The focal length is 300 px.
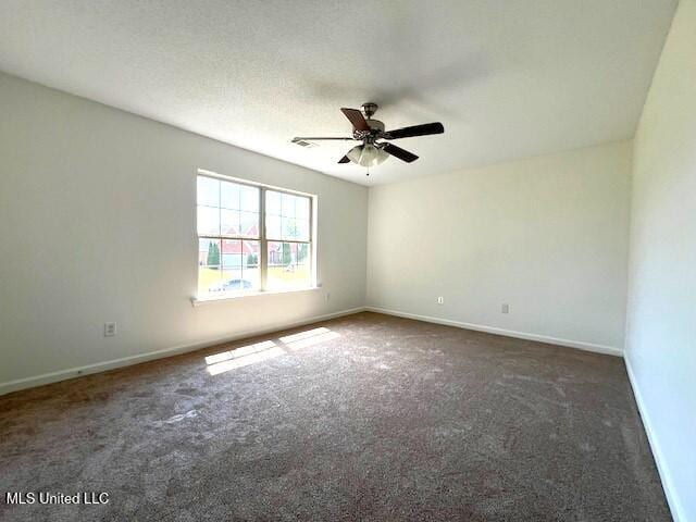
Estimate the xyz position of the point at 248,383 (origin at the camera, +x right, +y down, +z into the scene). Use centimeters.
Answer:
(-90, 111, 270)

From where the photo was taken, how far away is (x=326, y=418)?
2.15 metres

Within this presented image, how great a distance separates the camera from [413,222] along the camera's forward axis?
17.5ft

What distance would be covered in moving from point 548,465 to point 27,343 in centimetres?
396

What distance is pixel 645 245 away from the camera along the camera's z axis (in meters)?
2.42

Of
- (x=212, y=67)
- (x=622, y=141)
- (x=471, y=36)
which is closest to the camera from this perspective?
(x=471, y=36)

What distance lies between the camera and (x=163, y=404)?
7.59ft

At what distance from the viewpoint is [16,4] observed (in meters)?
1.68

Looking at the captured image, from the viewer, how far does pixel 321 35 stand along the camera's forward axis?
1.86 metres

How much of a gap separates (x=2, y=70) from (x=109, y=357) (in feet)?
8.35

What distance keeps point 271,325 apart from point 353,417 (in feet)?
8.20

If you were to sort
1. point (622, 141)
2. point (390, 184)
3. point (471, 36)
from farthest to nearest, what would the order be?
1. point (390, 184)
2. point (622, 141)
3. point (471, 36)

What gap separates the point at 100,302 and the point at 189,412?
1571 mm

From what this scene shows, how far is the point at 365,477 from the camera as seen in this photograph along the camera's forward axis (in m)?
1.58

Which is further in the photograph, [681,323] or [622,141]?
[622,141]

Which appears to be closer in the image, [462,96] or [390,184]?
[462,96]

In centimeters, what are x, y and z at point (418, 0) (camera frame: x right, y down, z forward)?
(38, -140, 160)

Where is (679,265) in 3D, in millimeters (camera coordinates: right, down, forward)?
(1685, 25, 1512)

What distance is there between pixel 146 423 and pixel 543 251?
4.66m

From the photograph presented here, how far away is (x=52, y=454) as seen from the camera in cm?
173

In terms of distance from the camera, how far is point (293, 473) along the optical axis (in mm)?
1612

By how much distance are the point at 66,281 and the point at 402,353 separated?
3431mm
